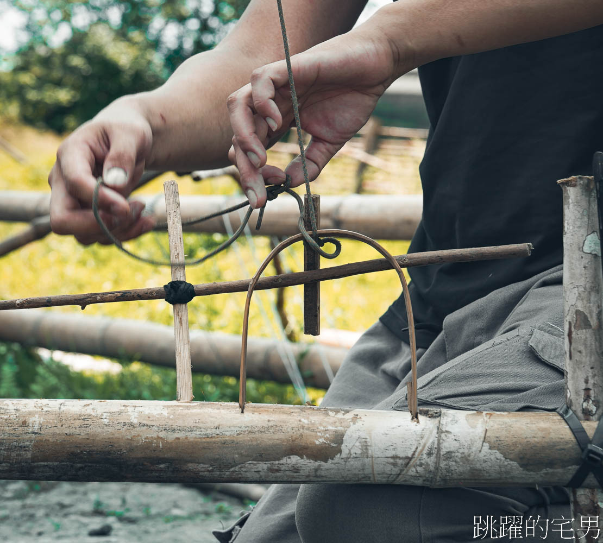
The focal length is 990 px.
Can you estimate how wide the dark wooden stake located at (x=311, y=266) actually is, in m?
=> about 0.013 m
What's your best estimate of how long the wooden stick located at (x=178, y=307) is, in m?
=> about 0.191 m
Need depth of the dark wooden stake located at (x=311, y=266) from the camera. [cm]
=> about 85.2 cm
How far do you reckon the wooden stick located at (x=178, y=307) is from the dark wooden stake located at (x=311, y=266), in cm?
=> about 12.1 cm
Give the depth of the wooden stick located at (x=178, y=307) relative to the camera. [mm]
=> about 861 mm
